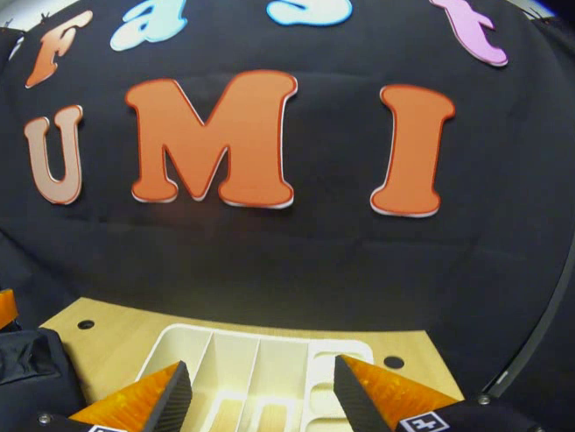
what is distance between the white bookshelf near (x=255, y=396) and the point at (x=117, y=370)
Roughly 0.327 meters

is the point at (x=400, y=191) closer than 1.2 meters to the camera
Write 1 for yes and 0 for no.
1

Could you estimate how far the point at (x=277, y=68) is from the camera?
Roughly 0.456 meters

